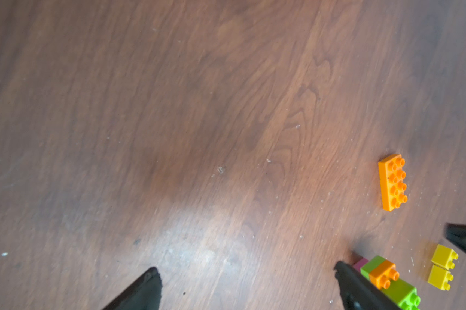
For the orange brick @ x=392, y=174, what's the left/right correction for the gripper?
right 17.9 cm
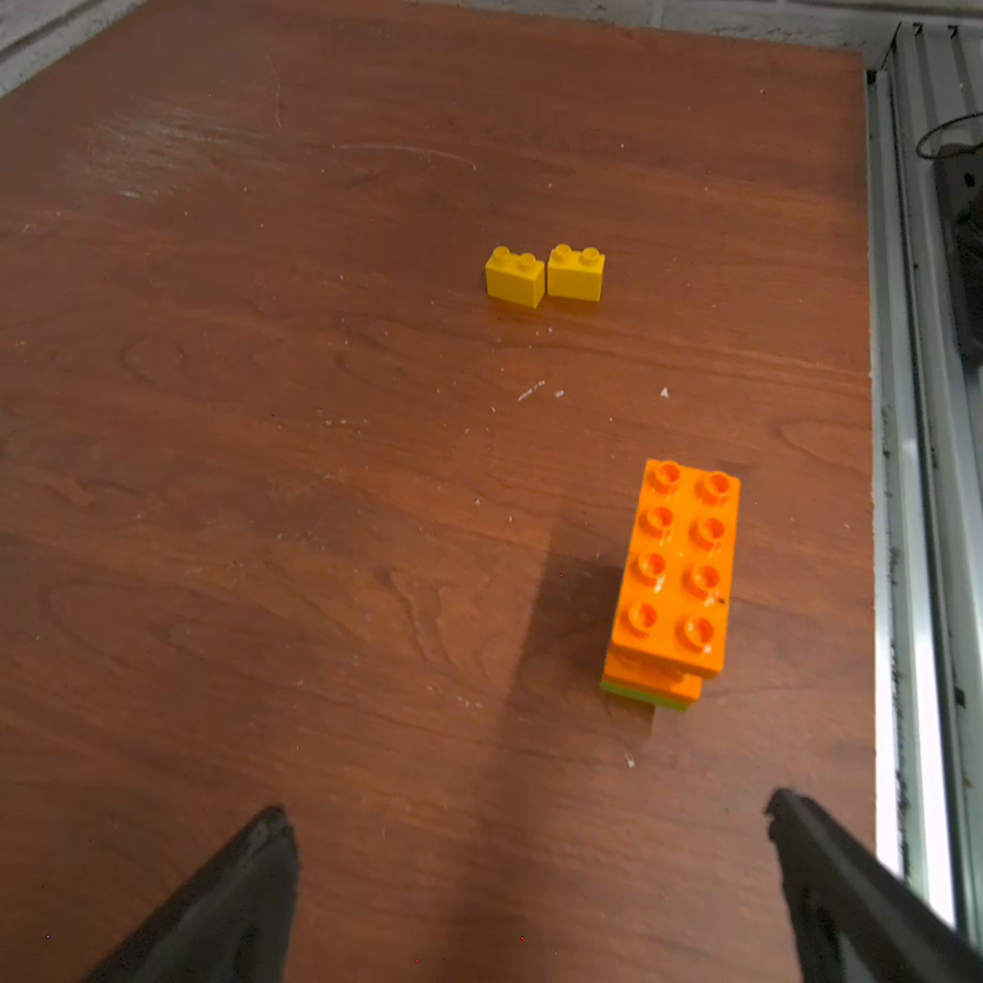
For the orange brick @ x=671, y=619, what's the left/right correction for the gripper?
right 3.9 cm
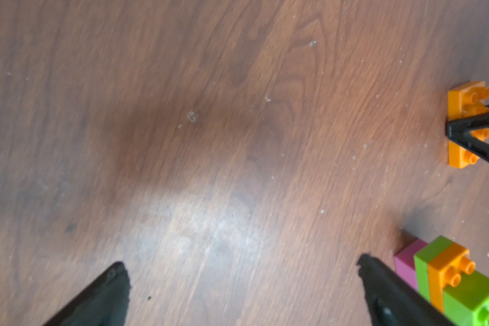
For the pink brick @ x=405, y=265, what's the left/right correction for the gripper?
right 12.9 cm
